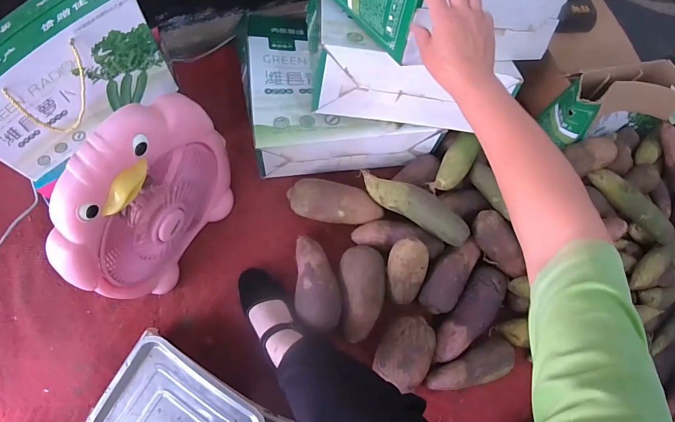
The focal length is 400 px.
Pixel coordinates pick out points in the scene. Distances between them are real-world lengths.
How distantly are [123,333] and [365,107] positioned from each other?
24.61 inches

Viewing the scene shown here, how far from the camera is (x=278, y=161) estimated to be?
72.1cm

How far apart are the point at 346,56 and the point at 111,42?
36.3cm

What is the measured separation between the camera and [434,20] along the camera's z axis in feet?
1.242

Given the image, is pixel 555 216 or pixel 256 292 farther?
pixel 256 292

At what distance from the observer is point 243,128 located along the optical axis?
0.807m

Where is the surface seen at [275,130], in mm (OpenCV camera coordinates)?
(-106, -139, 679)

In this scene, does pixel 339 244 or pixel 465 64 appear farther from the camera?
pixel 339 244

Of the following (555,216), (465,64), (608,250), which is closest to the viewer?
(608,250)

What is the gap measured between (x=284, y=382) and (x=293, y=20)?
2.589 ft

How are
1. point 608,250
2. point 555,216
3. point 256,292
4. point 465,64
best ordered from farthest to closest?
point 256,292, point 465,64, point 555,216, point 608,250

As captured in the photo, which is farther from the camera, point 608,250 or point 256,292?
point 256,292

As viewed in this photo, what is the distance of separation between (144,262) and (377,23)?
1.721ft

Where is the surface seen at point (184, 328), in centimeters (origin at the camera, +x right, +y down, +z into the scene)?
(-28.8, 22.4, 69.7)

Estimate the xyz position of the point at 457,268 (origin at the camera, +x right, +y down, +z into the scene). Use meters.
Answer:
(0.214, 0.103, 0.690)

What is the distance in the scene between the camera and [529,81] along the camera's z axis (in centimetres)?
82.6

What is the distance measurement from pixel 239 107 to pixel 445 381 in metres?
0.693

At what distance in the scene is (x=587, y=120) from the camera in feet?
2.151

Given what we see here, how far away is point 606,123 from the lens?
0.754 m

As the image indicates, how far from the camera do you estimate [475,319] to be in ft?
2.217

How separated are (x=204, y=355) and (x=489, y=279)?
0.540 metres

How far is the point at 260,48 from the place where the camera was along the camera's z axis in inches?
29.16

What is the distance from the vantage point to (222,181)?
713 mm
